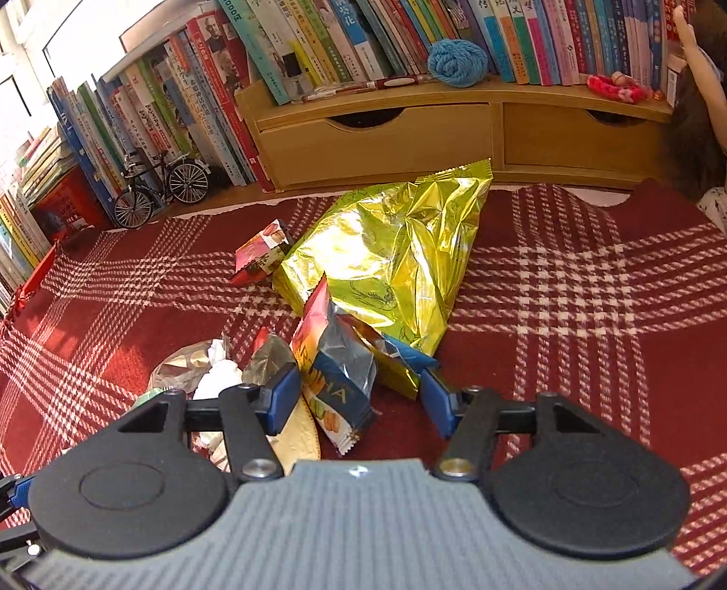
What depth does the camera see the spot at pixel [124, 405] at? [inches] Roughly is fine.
8 in
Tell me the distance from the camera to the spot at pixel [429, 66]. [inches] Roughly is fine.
9 in
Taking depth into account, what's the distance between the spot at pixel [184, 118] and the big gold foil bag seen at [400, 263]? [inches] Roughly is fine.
16 in
